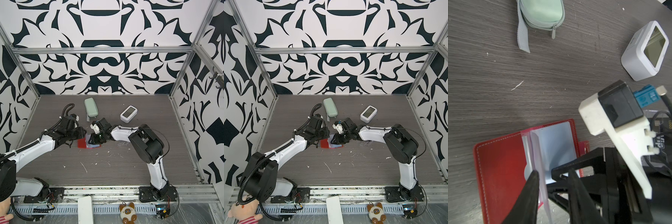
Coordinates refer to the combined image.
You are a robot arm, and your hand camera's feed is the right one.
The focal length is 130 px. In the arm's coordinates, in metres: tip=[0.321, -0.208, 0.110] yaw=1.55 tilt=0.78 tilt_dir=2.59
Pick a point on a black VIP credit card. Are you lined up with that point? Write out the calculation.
Black VIP credit card: at (660, 140)
Spot straight below the gripper: (520, 159)
Offset right in the picture ≈ 0.261 m
Offset up in the picture ≈ 0.021 m
Picture right, in the arm's axes = (cos(yaw), sin(yaw)) = (cos(1.55), sin(1.55)) = (0.021, 1.000)
Picture up, in the arm's axes = (-sin(yaw), cos(yaw)) = (-1.000, 0.021)
Move = offset right * picture right + offset up * picture up = 0.261 * (0.021, 1.000) + 0.021 * (-1.000, 0.021) = (-0.016, 0.261) m
Goal = tip + move = (0.321, -0.208) + (-0.016, 0.261) = (0.305, 0.053) m
Distance to move = sqrt((-0.016)^2 + 0.261^2) = 0.261 m
Lined up (within 0.02 m)? 0.261 >= 0.02, so no
